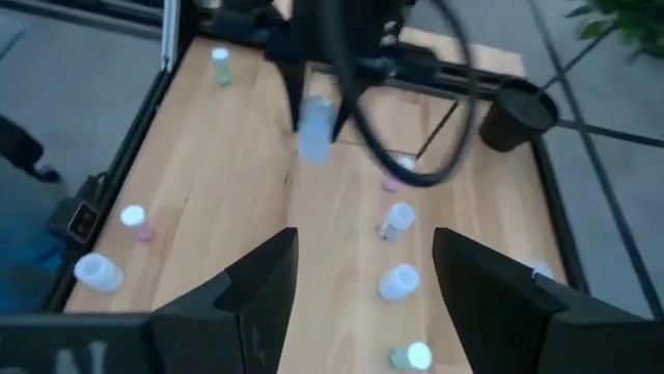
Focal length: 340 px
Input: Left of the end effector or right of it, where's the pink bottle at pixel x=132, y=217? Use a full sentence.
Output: From the hand's current position, the pink bottle at pixel x=132, y=217 is to the left.
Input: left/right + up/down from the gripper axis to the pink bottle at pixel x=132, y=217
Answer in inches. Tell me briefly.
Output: Move 10.0 in to the left and 4.9 in down.
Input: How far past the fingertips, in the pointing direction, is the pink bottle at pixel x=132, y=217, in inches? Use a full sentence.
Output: The gripper's remaining advance to be level with the pink bottle at pixel x=132, y=217 is 10.8 in.
